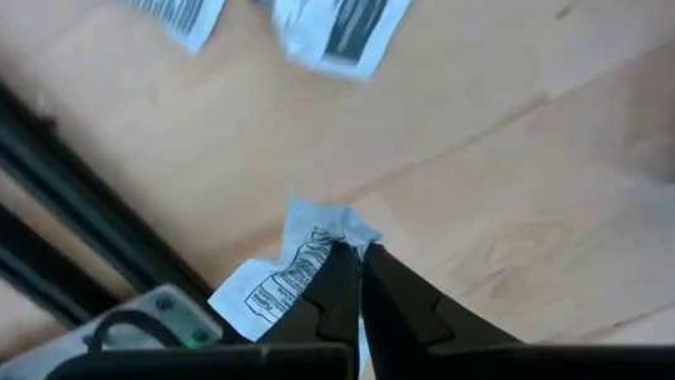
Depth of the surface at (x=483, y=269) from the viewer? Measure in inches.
9.8
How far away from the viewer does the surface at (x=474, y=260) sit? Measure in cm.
24.5
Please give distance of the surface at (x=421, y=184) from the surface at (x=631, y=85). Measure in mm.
107
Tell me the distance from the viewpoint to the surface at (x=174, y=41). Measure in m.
0.166
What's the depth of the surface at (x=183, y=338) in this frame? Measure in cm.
22.7
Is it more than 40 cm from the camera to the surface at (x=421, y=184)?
Nope
